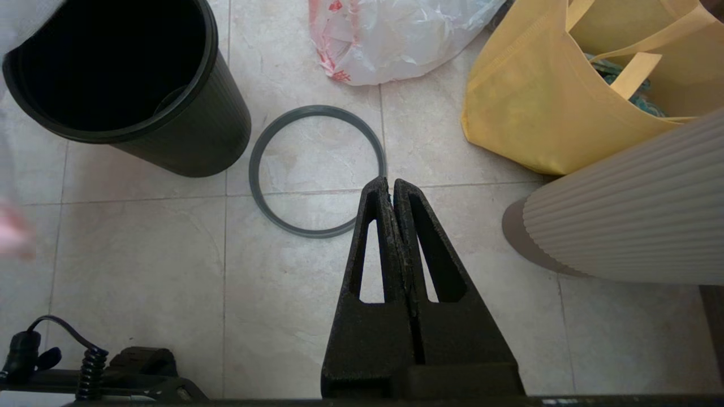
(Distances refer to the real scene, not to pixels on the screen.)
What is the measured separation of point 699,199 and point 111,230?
2.685 feet

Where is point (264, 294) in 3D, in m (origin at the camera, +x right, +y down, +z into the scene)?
(-0.175, 0.158, 0.632)

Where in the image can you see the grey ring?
(317, 169)

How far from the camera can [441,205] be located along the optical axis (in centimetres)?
66.6

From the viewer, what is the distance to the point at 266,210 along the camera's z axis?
0.651m

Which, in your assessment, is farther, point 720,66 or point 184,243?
point 184,243

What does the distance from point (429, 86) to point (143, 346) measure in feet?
2.299

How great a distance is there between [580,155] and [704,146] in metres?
0.210

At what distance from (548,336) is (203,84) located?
0.675 meters

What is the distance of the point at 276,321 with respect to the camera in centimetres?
62.3

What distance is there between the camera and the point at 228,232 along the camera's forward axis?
0.649 metres

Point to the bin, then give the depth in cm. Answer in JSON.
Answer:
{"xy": [130, 90], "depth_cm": 60.8}

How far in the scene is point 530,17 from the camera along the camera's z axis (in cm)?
49.3

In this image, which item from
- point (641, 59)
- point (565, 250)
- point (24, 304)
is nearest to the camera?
point (641, 59)

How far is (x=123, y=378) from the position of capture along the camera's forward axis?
1.352ft

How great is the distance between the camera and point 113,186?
0.656 m

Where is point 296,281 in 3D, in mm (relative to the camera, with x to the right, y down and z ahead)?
(-120, 137, 637)

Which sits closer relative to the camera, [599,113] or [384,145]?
[599,113]

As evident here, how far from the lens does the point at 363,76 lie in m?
0.617
